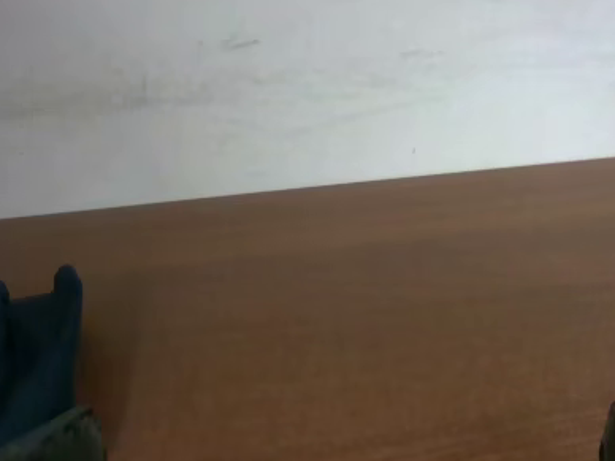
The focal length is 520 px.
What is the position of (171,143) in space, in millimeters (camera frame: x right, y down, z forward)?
(-155, -100, 617)

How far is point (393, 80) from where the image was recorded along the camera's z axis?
0.587 m

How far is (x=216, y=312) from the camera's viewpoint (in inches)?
16.81

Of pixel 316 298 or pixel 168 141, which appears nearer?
pixel 316 298

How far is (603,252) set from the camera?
0.438 metres

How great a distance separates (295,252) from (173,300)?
0.394ft

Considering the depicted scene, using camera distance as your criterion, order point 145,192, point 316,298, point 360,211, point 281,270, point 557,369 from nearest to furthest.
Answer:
point 557,369, point 316,298, point 281,270, point 360,211, point 145,192

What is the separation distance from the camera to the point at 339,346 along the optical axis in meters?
0.371

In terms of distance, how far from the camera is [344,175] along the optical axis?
2.091 ft

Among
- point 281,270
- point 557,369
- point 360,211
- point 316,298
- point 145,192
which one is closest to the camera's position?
point 557,369

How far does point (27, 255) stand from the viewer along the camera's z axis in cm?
55.8

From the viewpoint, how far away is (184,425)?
32.4 cm

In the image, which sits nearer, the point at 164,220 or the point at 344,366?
the point at 344,366

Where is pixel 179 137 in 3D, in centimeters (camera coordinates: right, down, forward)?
(-14.5, -10.7, 61.4)

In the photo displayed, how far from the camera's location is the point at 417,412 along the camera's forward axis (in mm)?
307

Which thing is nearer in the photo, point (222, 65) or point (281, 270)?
point (281, 270)

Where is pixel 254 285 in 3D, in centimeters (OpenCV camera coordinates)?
(-4.5, 4.9, 45.6)

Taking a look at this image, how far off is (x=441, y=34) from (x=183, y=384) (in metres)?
0.450

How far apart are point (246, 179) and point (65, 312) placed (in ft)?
0.948

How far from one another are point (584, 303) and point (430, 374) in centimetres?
14.5

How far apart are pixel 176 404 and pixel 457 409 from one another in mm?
180

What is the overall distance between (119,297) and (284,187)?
0.819 feet

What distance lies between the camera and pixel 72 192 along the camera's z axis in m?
0.642
